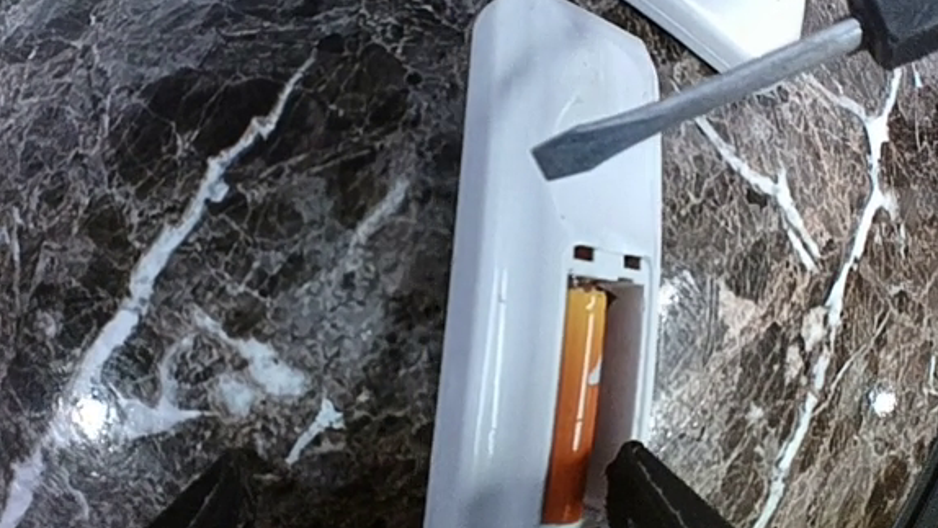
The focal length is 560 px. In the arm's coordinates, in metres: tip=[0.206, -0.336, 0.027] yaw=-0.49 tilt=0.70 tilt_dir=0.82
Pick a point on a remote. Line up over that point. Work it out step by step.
Remote: pixel (517, 278)
Where the gripper would land: (434, 479)
Offset right in the picture ≈ 0.012 m
Offset up in the picture ≈ 0.036 m
Picture right, in the arm's axes = (cos(yaw), sin(yaw)) = (cos(-0.49), sin(-0.49)) = (0.882, -0.471)
Picture up, in the arm's axes = (-sin(yaw), cos(yaw)) = (0.471, 0.882)
Move = offset right × picture right + offset up × picture up = 0.012 × (0.882, -0.471) + 0.036 × (0.471, 0.882) = (0.028, 0.026) m
Goal = tip + move = (0.206, -0.336) + (0.028, 0.026) = (0.234, -0.310) m
Length of the move = √(0.028² + 0.026²) = 0.038 m
Already lined up (within 0.02 m)? 0.038 ≥ 0.02, so no
